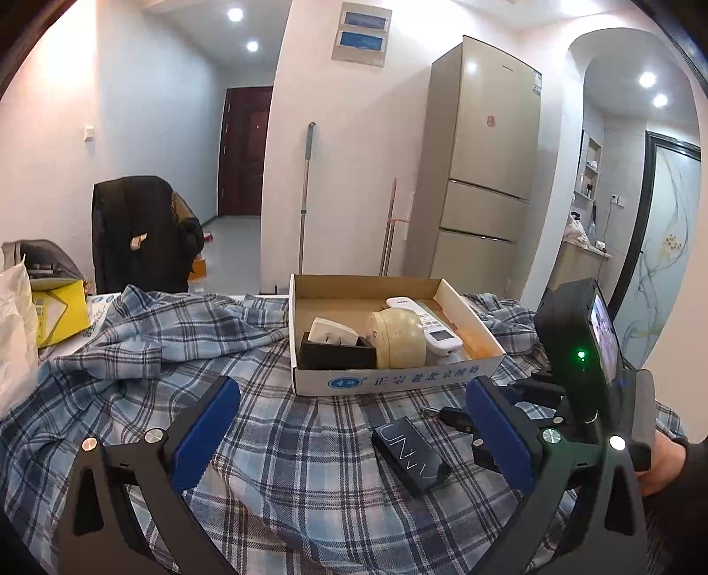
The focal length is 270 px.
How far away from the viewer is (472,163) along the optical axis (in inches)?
42.66

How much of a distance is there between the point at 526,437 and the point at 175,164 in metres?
3.262

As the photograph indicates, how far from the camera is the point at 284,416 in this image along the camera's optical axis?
0.713ft

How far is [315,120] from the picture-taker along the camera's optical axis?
4.332ft

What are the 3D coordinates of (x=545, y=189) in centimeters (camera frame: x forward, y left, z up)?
(128.5, -119.6, 68.1)

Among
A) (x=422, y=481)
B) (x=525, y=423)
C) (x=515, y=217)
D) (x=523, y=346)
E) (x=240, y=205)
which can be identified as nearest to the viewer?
(x=525, y=423)

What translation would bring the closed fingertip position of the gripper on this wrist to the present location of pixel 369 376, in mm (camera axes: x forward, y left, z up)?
(109, -15, -35)

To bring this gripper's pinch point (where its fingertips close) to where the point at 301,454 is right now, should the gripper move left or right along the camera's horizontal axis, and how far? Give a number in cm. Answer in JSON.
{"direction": "left", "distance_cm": 4.1}

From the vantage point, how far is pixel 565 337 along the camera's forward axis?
100 mm

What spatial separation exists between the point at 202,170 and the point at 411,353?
3.810 m

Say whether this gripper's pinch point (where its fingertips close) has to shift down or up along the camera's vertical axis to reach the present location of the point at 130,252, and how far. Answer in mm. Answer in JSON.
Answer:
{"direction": "up", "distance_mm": 259}

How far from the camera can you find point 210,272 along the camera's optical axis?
2100mm

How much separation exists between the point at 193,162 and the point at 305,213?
2303 mm

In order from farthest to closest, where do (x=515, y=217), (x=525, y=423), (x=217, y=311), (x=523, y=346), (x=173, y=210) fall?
1. (x=515, y=217)
2. (x=173, y=210)
3. (x=523, y=346)
4. (x=217, y=311)
5. (x=525, y=423)

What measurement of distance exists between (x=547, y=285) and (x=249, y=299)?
1960 mm

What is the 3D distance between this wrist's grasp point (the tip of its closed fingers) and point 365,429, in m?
0.113

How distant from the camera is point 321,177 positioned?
1.483m

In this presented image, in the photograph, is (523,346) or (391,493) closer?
(391,493)

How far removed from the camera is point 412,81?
1243 millimetres

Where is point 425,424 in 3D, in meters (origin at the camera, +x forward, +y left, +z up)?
(0.230, -0.067, -0.118)

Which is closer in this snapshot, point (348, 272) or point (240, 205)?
point (348, 272)

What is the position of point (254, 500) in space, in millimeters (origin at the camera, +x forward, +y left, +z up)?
(131, 64, -130)

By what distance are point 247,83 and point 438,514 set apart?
467.0cm

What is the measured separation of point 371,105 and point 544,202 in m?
1.211

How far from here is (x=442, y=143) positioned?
3.837 ft

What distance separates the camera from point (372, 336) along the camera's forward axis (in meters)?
0.258
